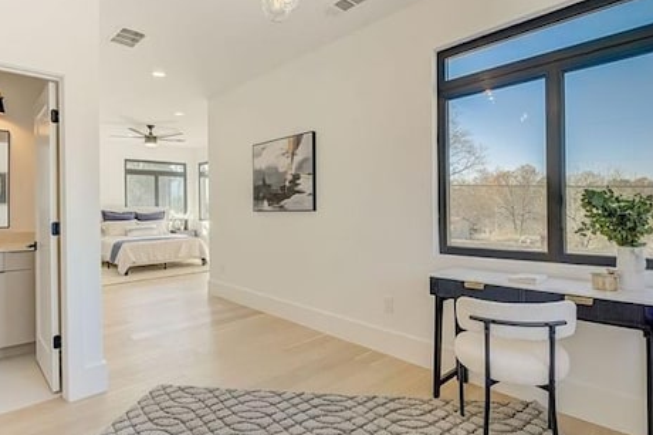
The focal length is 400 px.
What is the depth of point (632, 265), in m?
2.023
